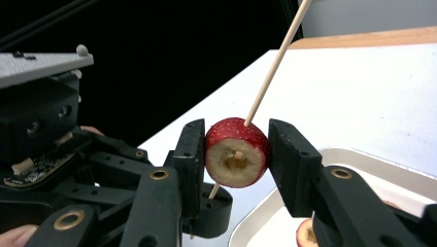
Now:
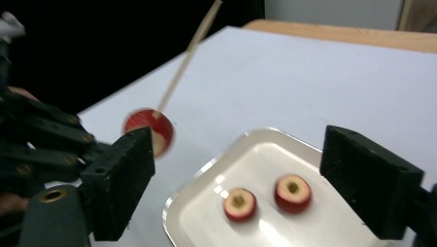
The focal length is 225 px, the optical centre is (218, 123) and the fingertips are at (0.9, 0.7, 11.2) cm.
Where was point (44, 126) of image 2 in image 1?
[110, 161]
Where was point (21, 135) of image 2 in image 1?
[88, 173]
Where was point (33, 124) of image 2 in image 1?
[99, 160]
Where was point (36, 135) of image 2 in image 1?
[103, 172]
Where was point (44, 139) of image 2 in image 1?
[111, 177]
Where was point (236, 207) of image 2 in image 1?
[311, 241]
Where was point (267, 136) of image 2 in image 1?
[334, 155]
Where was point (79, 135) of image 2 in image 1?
[145, 169]
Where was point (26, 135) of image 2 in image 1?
[93, 173]
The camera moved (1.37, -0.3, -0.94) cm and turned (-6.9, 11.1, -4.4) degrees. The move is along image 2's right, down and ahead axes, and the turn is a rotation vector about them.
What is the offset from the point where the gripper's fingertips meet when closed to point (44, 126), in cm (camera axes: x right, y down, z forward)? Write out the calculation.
Same point in image 1: (110, 161)
Lens distortion: small
Corrected for the turn = (110, 161) rotated by (6.9, -11.1, 4.4) degrees = (50, 125)
Shift in x = 50 - 44 = 6 px, too small to triangulate
Depth ~ 15.5 cm
Right of the camera = (x - centre x) * depth / focal length = (44 - 218) * 15.5 / 225 = -12.0 cm
Down from the camera = (y - centre y) * depth / focal length = (126 - 123) * 15.5 / 225 = 0.2 cm
Offset = (right, down, depth) - fingertips = (-12.0, 0.2, 15.5) - (0.9, 0.7, 11.2) = (-12.9, -0.5, 4.3) cm
Is that point where the fingertips would close? no
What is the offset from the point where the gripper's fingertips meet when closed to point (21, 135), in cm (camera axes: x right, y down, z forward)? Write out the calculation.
Same point in image 1: (88, 173)
Lens distortion: small
Corrected for the turn = (88, 173) rotated by (6.9, -11.1, 4.4) degrees = (22, 137)
Shift in y = 137 - 135 = 2 px, too small to triangulate
Depth ~ 14.9 cm
Right of the camera ~ -13.2 cm
Down from the camera ~ 0.8 cm
Offset = (right, down, depth) - fingertips = (-13.2, 0.8, 14.9) - (0.9, 0.7, 11.2) = (-14.1, 0.1, 3.7) cm
Is that point where the fingertips would close? no
